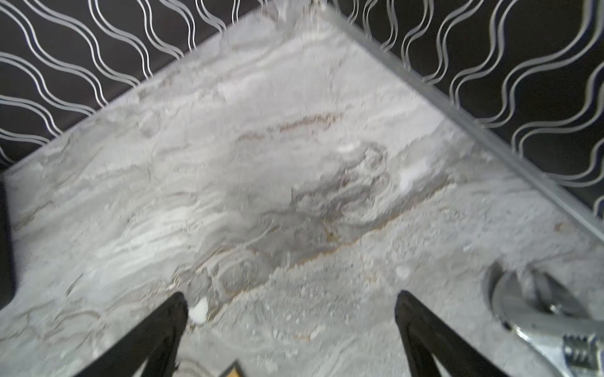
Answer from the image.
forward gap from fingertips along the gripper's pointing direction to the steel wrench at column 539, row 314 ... 3.1 cm
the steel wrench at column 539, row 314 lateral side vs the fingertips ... right
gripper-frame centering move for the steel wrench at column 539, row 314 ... 16.8 cm to the right and 5.0 cm down
